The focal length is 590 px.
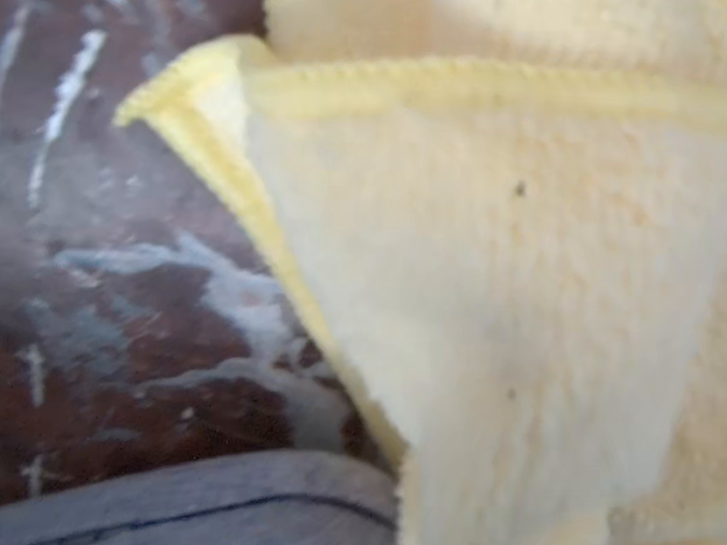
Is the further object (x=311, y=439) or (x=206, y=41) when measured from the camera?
(x=311, y=439)

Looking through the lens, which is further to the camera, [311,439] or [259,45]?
[311,439]

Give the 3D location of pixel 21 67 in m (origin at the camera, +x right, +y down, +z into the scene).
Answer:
(-0.053, -0.032, 0.110)

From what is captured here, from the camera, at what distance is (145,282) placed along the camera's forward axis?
0.12 meters

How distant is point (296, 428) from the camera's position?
13.5 centimetres

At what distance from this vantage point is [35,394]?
0.456 ft

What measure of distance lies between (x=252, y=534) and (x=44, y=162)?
68mm

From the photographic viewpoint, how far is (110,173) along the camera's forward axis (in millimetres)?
116

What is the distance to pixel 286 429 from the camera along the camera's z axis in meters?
0.14

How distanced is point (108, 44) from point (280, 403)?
0.228 feet

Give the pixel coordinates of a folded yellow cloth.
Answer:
(566,248)

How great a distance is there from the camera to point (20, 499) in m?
0.15

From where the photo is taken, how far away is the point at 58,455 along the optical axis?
14.5 cm

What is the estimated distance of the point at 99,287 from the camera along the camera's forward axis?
126 millimetres

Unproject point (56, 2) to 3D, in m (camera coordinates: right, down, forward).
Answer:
(-0.046, -0.040, 0.104)

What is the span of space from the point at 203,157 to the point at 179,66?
0.046 feet
